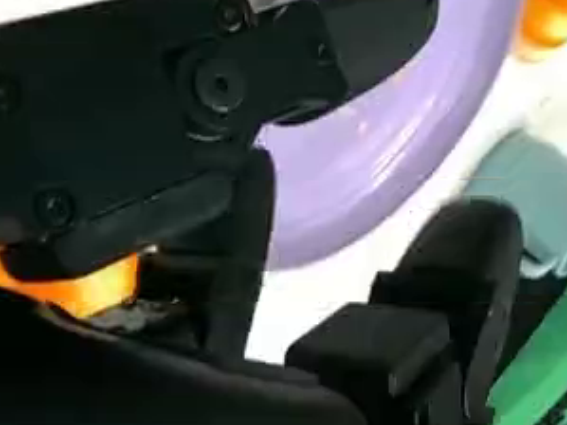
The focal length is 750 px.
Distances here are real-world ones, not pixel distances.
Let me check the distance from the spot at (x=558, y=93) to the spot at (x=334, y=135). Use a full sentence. The actual distance between the spot at (x=558, y=93) and the spot at (x=334, y=135) is close to 28.1 centimetres.
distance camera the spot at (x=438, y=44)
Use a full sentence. The scene depth at the spot at (x=438, y=44) is 39.0 centimetres.
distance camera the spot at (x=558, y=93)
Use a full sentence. Relative to the camera, the spot at (x=558, y=93) sits at a depth of 57.6 centimetres.
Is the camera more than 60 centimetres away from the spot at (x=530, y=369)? yep
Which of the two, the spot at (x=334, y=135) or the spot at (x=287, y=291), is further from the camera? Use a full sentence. Depth comparison of the spot at (x=334, y=135) and the spot at (x=287, y=291): the farther is the spot at (x=287, y=291).
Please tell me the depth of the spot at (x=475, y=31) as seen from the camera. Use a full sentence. The depth of the spot at (x=475, y=31) is 39.5 centimetres.
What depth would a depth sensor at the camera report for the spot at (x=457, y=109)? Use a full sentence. The estimated depth of the spot at (x=457, y=109) from the camera is 42.0 centimetres.
